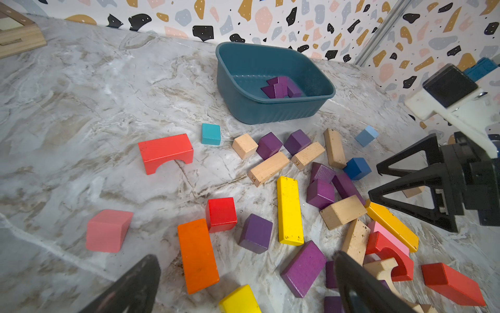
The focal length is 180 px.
If a robot sorting these two by position mixed up its rule and ordered them right-to-left instead of left-to-right, which comes first, the bright blue wooden cube at (356, 170) or the orange block at (197, 251)? Answer: the bright blue wooden cube
With left and right reversed by mistake, which of the orange block at (197, 251) or the purple bar at (299, 275) would be picked as 'the one on the left'? Answer: the purple bar
Sliding the camera sideways to get the bright blue wooden cube at (356, 170) out of the shot quickest, which way should it move, left or right? Answer: left
